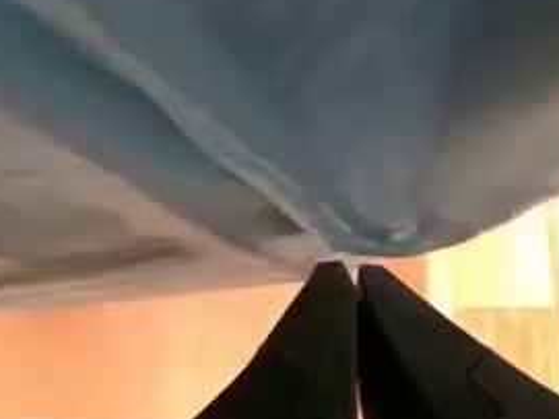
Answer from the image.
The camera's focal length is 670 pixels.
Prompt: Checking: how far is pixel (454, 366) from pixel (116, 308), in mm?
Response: approx 118 millimeters

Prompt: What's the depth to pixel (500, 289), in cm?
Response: Pixel (500, 289) sits about 22.3 centimeters away.

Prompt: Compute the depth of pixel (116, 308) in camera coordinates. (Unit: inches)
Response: 6.8 inches from the camera.

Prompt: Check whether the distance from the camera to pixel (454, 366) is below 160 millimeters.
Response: yes

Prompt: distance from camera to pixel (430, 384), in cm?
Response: About 6.7 centimeters from the camera.

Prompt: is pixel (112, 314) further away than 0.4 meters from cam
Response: no

